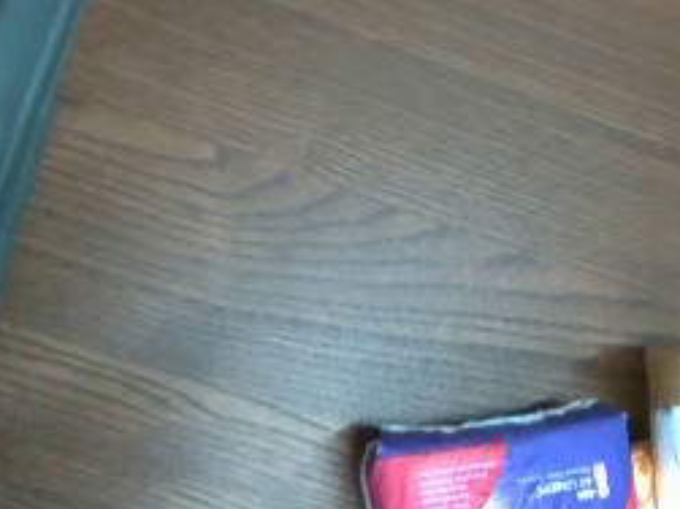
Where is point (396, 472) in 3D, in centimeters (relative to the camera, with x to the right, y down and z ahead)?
(2.7, 10.3, 41.6)

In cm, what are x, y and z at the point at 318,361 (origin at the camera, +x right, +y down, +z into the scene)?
(-1.2, 5.7, 46.8)

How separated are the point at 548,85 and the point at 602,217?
0.084m

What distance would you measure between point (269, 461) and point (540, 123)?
9.73 inches

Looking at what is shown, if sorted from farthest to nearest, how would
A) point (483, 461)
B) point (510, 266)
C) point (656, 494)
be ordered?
point (510, 266)
point (656, 494)
point (483, 461)

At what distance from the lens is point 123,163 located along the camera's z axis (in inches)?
18.15

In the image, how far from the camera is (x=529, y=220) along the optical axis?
507 millimetres

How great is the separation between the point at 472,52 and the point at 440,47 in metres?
0.020

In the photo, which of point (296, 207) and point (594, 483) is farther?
point (296, 207)

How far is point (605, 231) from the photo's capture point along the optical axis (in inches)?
20.33

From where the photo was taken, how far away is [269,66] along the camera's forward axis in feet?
1.597

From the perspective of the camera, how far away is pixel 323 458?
461 millimetres

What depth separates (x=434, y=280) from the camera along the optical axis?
19.26 inches

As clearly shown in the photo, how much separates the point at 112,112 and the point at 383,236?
160 millimetres

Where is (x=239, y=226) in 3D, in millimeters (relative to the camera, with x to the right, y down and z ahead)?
(-54, -15, 470)

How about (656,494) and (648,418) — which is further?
(648,418)

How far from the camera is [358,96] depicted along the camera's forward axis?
1.627ft

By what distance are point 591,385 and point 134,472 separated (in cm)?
25.6

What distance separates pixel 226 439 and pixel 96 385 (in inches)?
2.83

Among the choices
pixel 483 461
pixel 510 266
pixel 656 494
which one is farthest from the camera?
pixel 510 266

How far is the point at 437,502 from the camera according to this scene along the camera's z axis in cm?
41.3

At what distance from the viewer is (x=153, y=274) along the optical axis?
1.495ft
